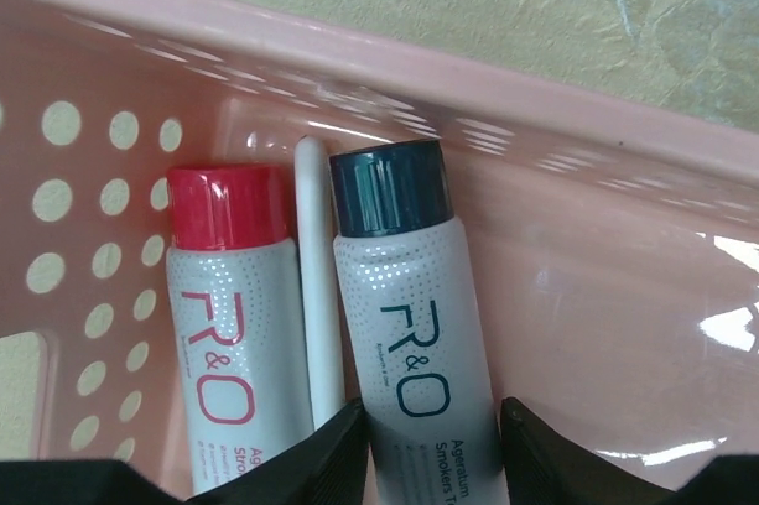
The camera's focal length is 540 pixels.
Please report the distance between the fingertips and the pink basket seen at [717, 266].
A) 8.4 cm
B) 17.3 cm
A
